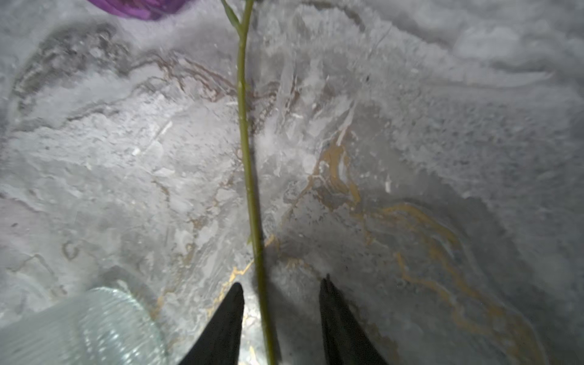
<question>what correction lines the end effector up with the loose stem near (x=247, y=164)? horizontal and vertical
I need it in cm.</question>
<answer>Needs 1.7cm left and 4.3cm up to point at the loose stem near (x=247, y=164).</answer>
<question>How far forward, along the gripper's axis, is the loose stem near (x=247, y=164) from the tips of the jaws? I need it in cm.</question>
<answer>4.1cm from the fingertips.</answer>
